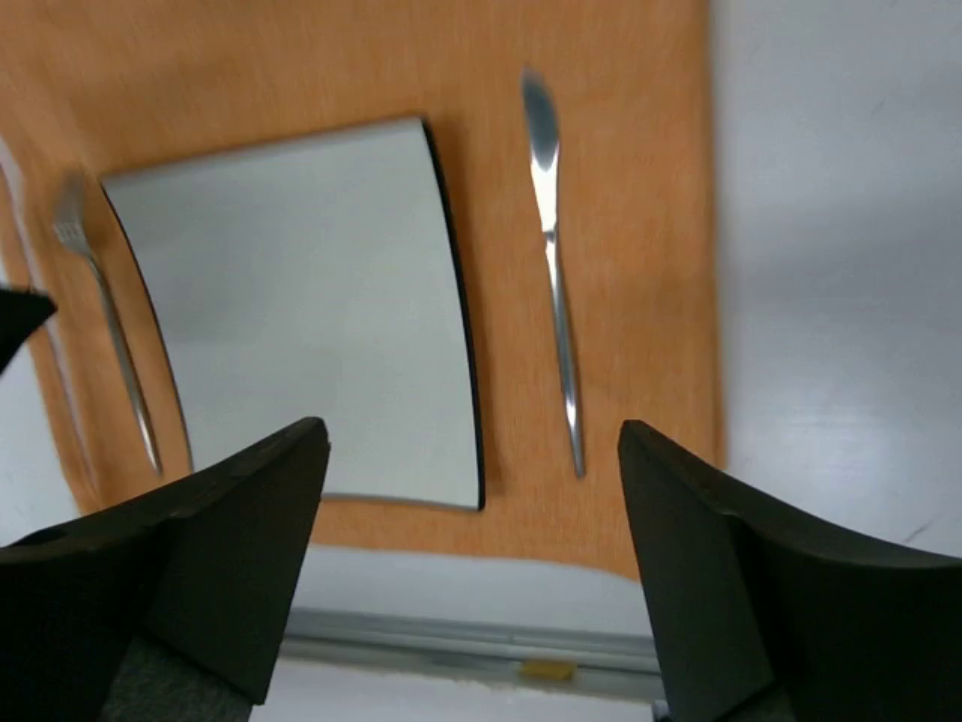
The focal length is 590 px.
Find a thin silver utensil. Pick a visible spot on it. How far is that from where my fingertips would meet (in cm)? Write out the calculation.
Where the fingertips would meet: pixel (471, 432), depth: about 14.9 cm
Thin silver utensil: pixel (538, 109), depth: about 28.7 cm
Forward = object depth - fingertip depth = 28.7 - 14.9 = 13.8 cm
Right of the fingertips: about 2.8 cm
Down from the fingertips: about -14.0 cm
Distance = sqrt(forward^2 + right^2 + down^2) = sqrt(13.8^2 + 2.8^2 + (-14.0)^2) = 19.9 cm
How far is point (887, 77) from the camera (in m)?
0.250
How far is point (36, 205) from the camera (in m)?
0.386
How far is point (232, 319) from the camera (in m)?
0.363
